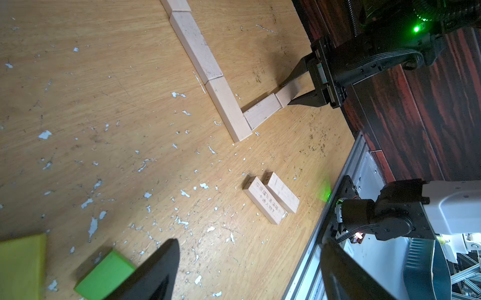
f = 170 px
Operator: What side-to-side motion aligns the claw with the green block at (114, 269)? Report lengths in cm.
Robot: 10.8cm left.
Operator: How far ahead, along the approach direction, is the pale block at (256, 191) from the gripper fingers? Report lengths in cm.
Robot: 13.0cm.
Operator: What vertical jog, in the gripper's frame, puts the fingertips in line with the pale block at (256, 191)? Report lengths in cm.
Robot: 6.9cm down.
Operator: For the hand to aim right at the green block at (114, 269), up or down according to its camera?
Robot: Down.
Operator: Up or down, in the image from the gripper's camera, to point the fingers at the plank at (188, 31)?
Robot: Up.
